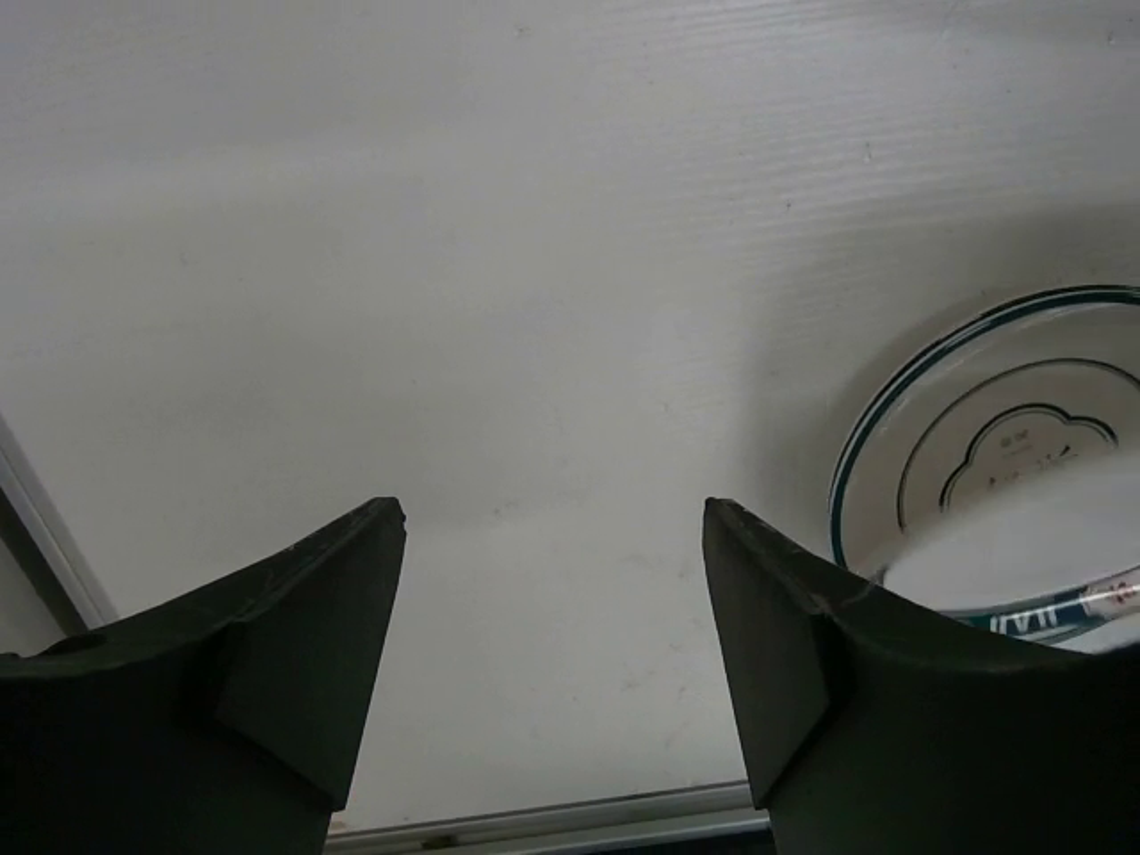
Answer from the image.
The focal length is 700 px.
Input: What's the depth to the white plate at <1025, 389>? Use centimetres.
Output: Its depth is about 29.4 cm.
